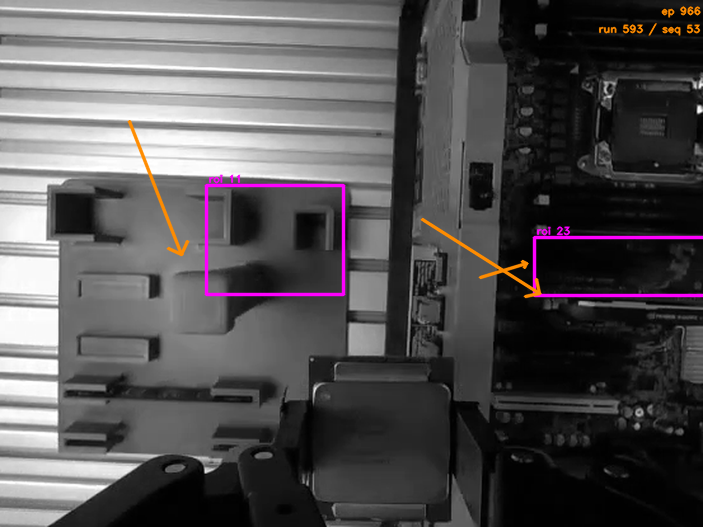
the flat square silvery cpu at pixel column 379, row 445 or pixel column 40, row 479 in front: The flat square silvery cpu at pixel column 379, row 445.
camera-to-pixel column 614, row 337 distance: 36cm.
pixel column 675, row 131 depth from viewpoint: 36cm.
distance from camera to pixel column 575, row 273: 36cm.
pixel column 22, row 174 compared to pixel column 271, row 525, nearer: Pixel column 271, row 525.
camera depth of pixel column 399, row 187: 36cm.
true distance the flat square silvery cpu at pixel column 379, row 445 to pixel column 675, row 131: 33cm.
